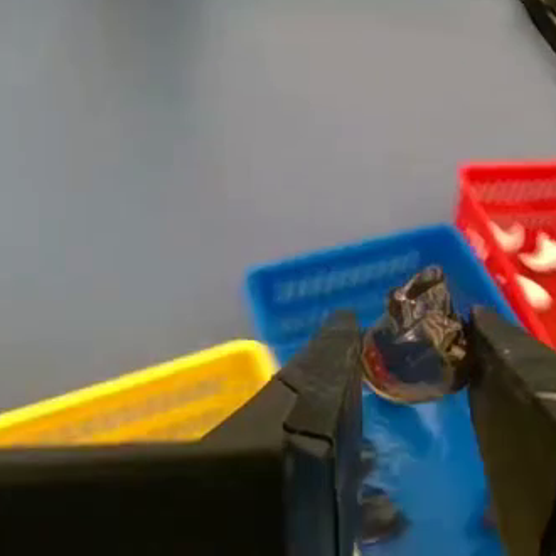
* **the dark trinket at [411, 342] separation from fingertips:** 1.1 cm.
